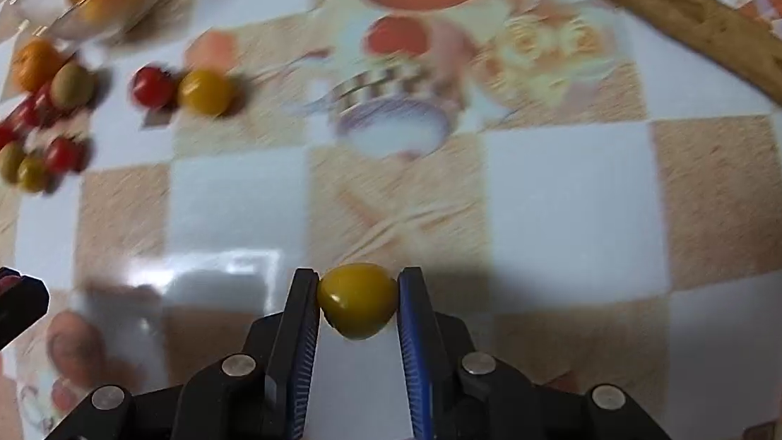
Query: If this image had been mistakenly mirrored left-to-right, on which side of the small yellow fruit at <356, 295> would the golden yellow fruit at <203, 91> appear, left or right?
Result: right
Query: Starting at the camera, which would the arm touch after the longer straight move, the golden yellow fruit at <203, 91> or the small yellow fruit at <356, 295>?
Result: the golden yellow fruit
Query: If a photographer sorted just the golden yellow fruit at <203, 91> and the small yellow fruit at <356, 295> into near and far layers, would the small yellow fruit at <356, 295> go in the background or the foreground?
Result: the foreground
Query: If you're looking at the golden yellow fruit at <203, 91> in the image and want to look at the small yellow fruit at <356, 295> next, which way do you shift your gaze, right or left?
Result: right
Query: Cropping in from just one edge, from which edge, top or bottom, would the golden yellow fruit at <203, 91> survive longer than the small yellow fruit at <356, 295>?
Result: bottom
